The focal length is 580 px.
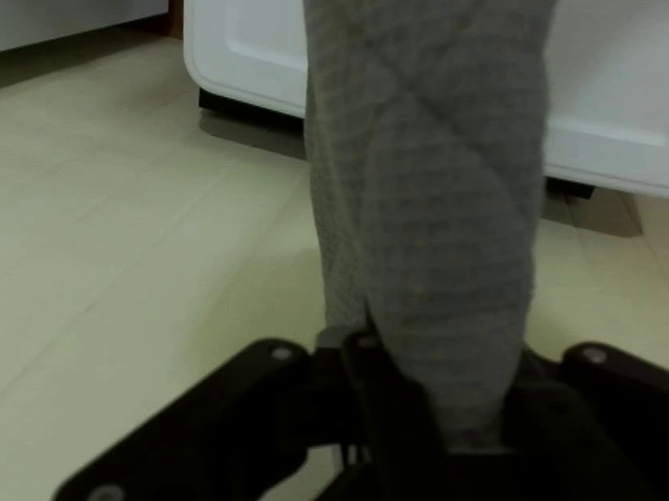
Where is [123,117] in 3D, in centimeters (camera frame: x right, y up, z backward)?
(-29.0, 18.3, -78.4)

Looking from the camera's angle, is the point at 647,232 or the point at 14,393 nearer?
the point at 14,393

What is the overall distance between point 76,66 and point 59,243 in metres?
0.559

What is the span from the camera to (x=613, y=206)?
832mm

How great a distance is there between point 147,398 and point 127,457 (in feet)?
0.991

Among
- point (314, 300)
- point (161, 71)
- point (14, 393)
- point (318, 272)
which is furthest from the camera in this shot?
point (161, 71)

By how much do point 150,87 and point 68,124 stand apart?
21.2 centimetres

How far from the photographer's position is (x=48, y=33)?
32.82 inches

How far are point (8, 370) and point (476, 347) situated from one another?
0.358m

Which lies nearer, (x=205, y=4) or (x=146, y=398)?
(x=146, y=398)

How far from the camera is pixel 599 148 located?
2.001 feet

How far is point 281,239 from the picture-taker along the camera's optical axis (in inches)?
23.12

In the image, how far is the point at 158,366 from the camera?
40.2 centimetres

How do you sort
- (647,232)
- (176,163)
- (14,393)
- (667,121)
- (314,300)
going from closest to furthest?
(14,393)
(314,300)
(667,121)
(176,163)
(647,232)

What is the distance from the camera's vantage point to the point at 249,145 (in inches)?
30.85

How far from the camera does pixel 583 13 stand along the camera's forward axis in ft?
1.845

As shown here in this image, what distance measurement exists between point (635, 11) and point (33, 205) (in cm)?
59.0

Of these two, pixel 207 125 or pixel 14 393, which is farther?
pixel 207 125

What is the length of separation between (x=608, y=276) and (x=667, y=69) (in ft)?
0.705

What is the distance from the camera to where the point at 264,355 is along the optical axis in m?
0.124

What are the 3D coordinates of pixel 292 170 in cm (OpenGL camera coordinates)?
(-5.4, 10.1, -73.9)

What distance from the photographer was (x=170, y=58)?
1.089 m

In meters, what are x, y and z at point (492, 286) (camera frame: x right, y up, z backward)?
(0.029, -0.007, -0.109)
